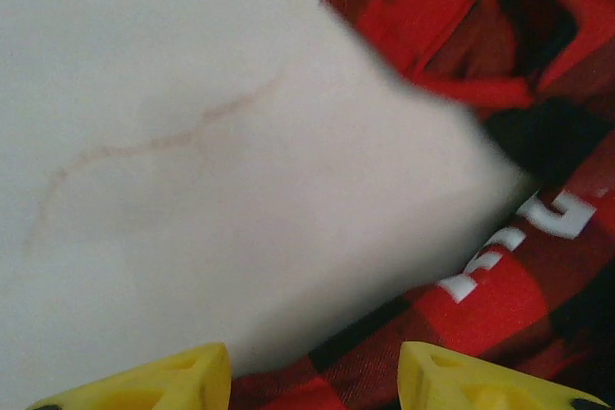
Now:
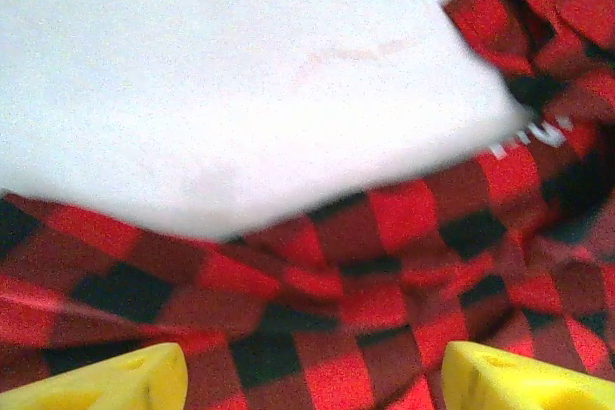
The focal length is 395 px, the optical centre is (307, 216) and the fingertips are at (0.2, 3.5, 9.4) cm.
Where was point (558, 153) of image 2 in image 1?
[581, 250]
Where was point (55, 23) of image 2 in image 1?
out of view
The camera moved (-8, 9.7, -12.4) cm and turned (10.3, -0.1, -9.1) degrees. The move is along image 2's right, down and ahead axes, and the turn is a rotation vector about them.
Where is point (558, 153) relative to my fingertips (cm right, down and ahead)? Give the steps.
In image 1: (581, 250)
Lens distortion: small
Without the rotation = (581, 250) rotated by (-10.3, 0.1, 9.1) degrees = (579, 369)
Disparity in y = 369 − 153 = 216 px
Pixels from centre = 369 − 216 = 153 px
Depth = (focal length × move down − pixels from centre × move ahead) ÷ disparity = (395 × 9.7 − 153 × (-12.4)) ÷ 216 = (3831.5 − (-1897.2)) ÷ 216 = 5728.7 ÷ 216 = 26.5 cm
Right of the camera ≈ 17.1 cm
Down from the camera ≈ -4.3 cm
Offset = (right, down, depth) − fingertips = (17.1, -4.3, 26.5) − (0.2, 3.5, 9.4) = (16.9, -7.8, 17.1) cm
Between the fingers? no
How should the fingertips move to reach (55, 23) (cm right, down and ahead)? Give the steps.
In image 1: out of view, so can't triangulate
Depth ≈ 20.5 cm
Right of the camera ≈ -13.3 cm
Down from the camera ≈ -10.2 cm
Offset = (right, down, depth) − fingertips = (-13.3, -10.2, 20.5) − (0.2, 3.5, 9.4) = (-13.5, -13.7, 11.1) cm
Between the fingers? no
